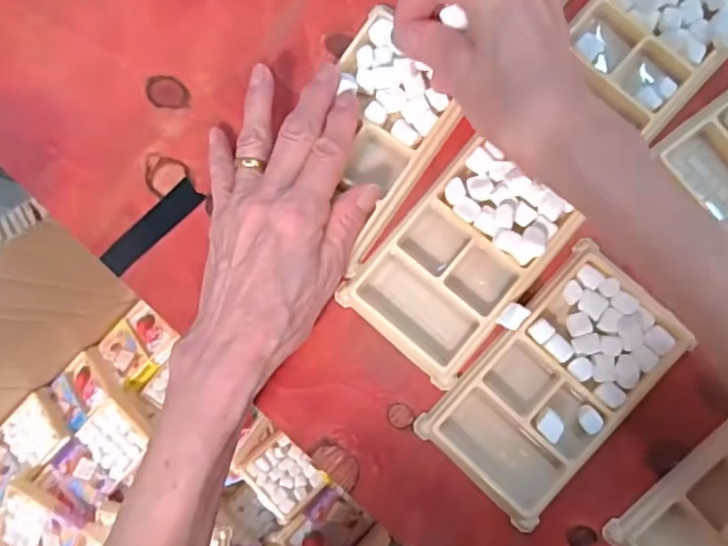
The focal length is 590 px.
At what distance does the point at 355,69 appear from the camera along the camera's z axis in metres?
0.341

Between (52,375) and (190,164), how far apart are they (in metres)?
0.428

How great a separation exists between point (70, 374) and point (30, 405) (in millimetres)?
48

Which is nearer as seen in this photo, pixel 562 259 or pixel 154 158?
pixel 562 259

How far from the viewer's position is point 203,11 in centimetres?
37.1

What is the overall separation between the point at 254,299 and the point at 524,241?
5.53 inches

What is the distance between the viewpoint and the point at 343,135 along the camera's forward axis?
0.316 meters

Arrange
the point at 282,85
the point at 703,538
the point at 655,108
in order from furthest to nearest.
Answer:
the point at 282,85 > the point at 655,108 > the point at 703,538

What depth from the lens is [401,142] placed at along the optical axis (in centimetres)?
32.9

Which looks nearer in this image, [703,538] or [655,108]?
[703,538]

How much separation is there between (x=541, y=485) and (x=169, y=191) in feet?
0.873

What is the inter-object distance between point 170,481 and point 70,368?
446 millimetres

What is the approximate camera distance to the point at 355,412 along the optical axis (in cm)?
32.2

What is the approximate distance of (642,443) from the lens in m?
0.295

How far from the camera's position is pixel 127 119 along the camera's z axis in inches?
14.47

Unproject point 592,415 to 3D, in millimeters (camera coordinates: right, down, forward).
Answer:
(118, 74, 293)

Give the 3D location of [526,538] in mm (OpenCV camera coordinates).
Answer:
(85, 139, 298)

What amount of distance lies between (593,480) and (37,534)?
0.564m

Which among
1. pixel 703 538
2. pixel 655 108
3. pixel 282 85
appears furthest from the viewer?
pixel 282 85

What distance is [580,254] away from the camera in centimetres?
30.8

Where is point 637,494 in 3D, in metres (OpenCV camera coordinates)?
(0.143, 0.116, 0.293)

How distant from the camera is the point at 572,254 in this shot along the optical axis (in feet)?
1.027

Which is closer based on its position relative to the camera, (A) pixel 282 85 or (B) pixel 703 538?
(B) pixel 703 538
